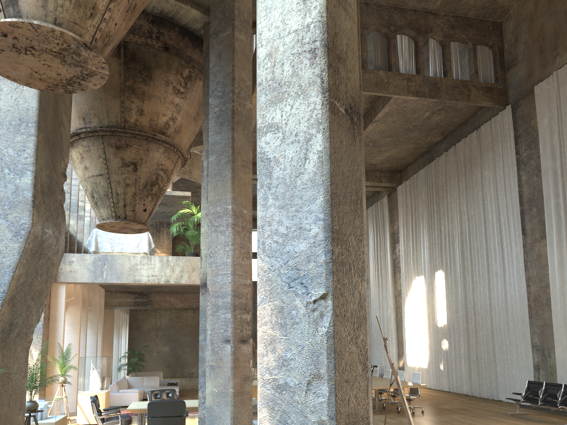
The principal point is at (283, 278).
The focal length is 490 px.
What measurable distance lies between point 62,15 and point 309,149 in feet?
7.14

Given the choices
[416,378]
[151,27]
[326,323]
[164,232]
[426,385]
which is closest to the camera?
[326,323]

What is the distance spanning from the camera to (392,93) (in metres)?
13.8

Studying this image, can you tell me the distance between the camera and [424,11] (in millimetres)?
14434

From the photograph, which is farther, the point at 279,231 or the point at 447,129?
the point at 447,129

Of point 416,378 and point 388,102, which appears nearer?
point 416,378

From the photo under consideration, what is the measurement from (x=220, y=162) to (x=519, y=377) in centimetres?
1215

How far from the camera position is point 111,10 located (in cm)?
318

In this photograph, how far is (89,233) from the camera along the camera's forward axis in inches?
628

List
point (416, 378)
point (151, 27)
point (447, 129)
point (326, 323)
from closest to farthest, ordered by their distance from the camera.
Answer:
point (326, 323), point (151, 27), point (416, 378), point (447, 129)

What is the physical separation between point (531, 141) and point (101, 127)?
11.7m

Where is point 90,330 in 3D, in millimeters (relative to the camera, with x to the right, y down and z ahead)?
(-6488, 1762, 16361)

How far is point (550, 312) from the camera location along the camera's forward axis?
41.8 ft

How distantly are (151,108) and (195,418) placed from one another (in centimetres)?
771

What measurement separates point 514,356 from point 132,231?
11263mm

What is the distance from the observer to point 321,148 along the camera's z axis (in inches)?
69.3

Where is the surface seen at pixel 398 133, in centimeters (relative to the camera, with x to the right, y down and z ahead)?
(418, -527, 1772)

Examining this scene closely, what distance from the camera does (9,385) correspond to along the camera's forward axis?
5128 millimetres

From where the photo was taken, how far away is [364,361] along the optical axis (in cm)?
187

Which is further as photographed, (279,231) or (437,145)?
(437,145)

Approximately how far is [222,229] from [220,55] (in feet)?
5.90

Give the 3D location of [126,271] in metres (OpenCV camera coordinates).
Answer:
(-3.89, -0.17, 12.05)

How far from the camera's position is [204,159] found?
21.9 ft
